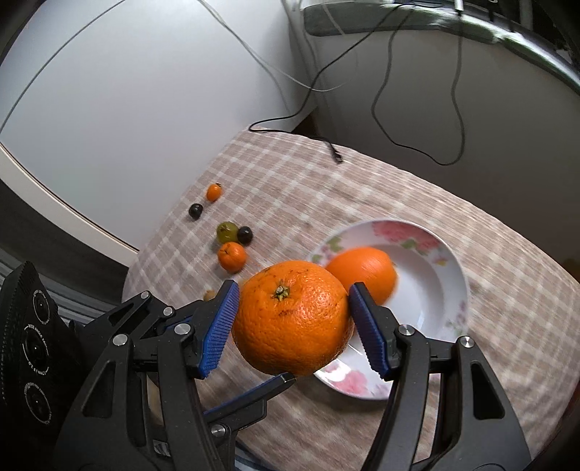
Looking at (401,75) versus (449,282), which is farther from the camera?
(401,75)

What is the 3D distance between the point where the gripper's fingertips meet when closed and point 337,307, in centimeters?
3.1

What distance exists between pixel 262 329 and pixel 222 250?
18.4 cm

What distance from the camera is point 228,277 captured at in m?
0.283

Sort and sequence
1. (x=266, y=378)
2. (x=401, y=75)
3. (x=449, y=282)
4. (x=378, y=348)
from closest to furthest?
(x=378, y=348) → (x=449, y=282) → (x=266, y=378) → (x=401, y=75)

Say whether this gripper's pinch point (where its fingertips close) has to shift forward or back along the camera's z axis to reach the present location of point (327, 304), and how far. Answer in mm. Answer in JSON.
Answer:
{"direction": "back", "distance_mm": 22}

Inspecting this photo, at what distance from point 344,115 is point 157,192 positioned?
52.3 centimetres

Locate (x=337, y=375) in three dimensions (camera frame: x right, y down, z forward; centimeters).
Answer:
(4.2, 13.4, 16.8)

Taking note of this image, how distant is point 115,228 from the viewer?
32.8 cm

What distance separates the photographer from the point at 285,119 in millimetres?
540

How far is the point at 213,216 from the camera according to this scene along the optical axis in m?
0.344

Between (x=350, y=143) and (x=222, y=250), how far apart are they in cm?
56.2

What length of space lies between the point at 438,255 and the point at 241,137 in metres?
0.403

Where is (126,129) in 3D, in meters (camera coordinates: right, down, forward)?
(-0.275, -0.167, 0.270)

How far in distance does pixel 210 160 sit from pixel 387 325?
0.458 metres

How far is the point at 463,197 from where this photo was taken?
0.495 metres

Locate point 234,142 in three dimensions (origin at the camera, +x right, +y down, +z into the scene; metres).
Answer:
(-0.116, -0.175, 0.422)

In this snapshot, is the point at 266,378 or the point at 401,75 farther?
the point at 401,75

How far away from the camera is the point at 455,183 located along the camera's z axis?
0.486 meters

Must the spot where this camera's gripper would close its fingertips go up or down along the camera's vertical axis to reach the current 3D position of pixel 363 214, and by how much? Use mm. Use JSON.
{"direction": "up", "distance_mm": 55}

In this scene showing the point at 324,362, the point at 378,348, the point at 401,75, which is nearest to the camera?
the point at 378,348

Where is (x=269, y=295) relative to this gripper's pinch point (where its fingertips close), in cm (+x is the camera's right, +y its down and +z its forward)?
(-1.2, -0.2, -1.8)

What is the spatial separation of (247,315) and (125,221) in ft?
1.242

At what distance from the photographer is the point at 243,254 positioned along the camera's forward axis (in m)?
0.275

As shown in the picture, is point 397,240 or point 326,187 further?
point 326,187

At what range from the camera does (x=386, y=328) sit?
3.00 inches

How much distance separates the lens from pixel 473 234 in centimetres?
20.6
